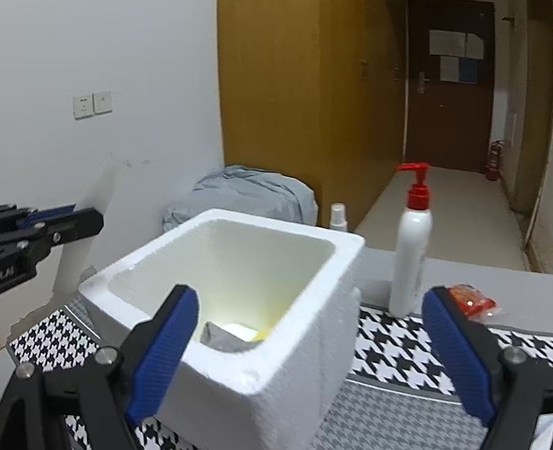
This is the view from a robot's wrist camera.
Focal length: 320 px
In terms of distance from the camera, does the point at column 171, row 74 exceed the point at column 407, row 42? Write 1 for yes and 0 for no.
0
Estimate how far from the lens the point at column 451, row 116 is. Answer in a sentence.
The point at column 451, row 116 has a depth from the camera of 3.15 meters.
If I'm looking through this camera, how far away is the point at column 194, row 208? Answer in a sentence.
Measured from the camera, the point at column 194, row 208 is 1.40 meters away.
